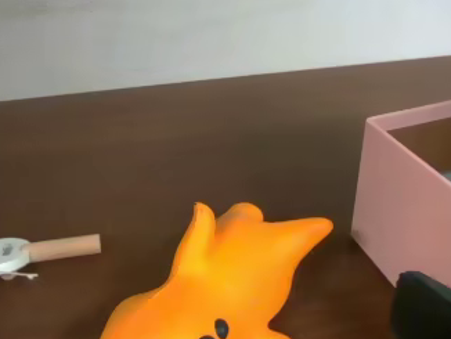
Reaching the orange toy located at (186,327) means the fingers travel zero centimetres to the right, ten centimetres down and eight centimetres forward.
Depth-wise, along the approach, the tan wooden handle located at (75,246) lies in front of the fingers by twenty centimetres.
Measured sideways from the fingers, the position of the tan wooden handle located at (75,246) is eight centimetres to the left.
